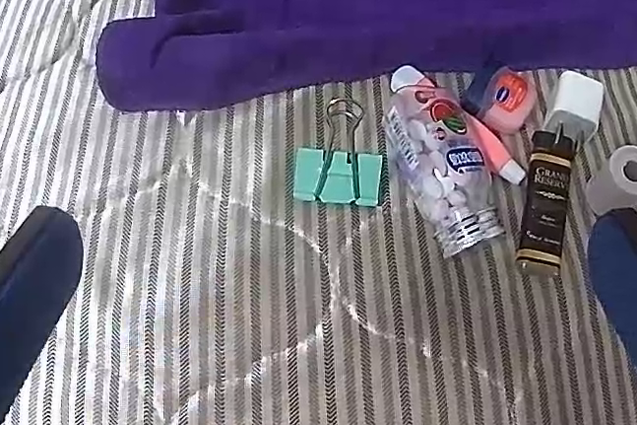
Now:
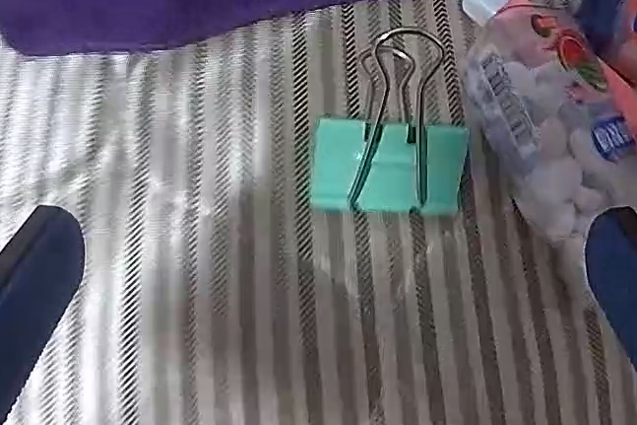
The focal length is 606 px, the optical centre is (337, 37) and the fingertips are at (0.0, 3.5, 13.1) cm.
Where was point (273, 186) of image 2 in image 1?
[272, 187]
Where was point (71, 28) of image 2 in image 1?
[154, 97]
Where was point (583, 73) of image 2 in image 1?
[447, 123]
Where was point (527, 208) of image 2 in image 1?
[418, 203]
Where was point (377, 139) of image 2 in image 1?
[330, 160]
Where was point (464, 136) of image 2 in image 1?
[381, 160]
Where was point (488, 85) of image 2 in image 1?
[394, 130]
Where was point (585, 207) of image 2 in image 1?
[455, 203]
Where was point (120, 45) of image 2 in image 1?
[182, 107]
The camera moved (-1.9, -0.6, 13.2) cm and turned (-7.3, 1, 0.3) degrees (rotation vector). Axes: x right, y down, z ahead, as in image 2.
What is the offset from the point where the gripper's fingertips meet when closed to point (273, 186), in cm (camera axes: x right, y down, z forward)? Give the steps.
In image 1: (272, 187)
Lens distortion: small
Corrected for the turn = (272, 187) rotated by (7.3, -1, -0.3) degrees = (263, 108)
Disparity in y = 108 - 186 = -78 px
Pixels from centre = 108 - 37 = 71 px
Depth = (focal length * move down - pixels from centre * move ahead) / disparity = (606 * (-0.6) - 71 * 13.2) / (-78) = (-363.6 - 937.2) / (-78) = -1300.8 / (-78) = 16.7 cm
Right of the camera = (x - centre x) * depth / focal length = (273 - 337) * 16.7 / 606 = -1.8 cm
Down from the camera = (y - centre y) * depth / focal length = (186 - 37) * 16.7 / 606 = 4.1 cm
Offset = (right, down, depth) - fingertips = (-1.8, 4.1, 16.7) - (0.0, 3.5, 13.1) = (-1.8, 0.6, 3.6) cm
Between the fingers? no
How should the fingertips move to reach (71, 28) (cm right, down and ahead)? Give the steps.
In image 1: (154, 97)
Lens distortion: too large to triangulate
Estimated depth ≈ 17.4 cm
Right of the camera ≈ -8.2 cm
Down from the camera ≈ -0.3 cm
Offset = (right, down, depth) - fingertips = (-8.2, -0.3, 17.4) - (0.0, 3.5, 13.1) = (-8.2, -3.8, 4.3) cm
Between the fingers? no
